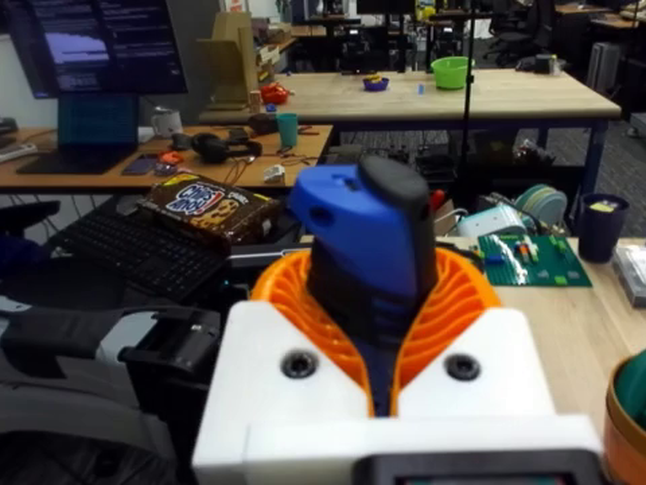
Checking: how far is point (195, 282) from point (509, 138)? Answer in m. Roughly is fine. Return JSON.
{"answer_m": 2.2}
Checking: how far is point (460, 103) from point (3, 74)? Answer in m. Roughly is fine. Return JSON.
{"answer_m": 2.2}
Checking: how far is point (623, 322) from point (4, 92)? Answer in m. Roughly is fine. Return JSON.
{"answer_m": 2.7}
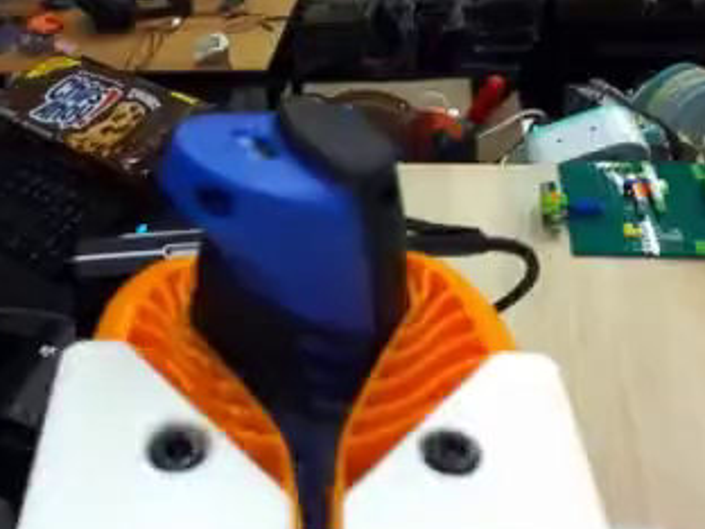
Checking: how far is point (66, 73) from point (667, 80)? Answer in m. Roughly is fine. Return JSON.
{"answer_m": 0.8}
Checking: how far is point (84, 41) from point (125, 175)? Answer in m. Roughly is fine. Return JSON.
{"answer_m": 0.8}
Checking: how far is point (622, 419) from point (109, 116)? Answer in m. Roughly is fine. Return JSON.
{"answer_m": 0.6}
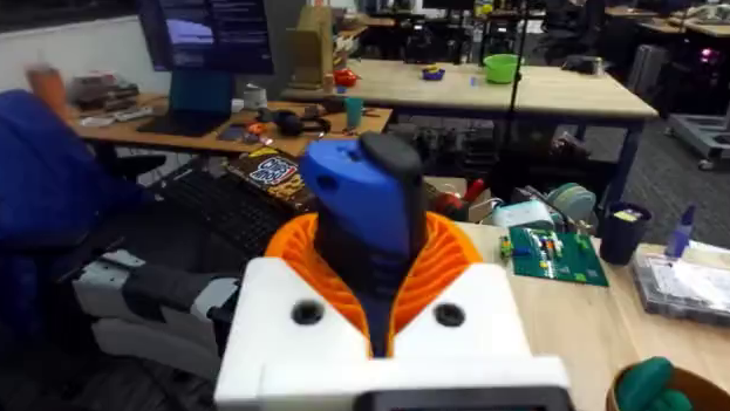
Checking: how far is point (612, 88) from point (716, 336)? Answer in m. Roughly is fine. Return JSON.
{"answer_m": 2.2}
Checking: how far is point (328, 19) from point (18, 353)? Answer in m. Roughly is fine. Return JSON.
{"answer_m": 2.1}
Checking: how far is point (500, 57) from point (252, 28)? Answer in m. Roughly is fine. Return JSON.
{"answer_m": 1.5}
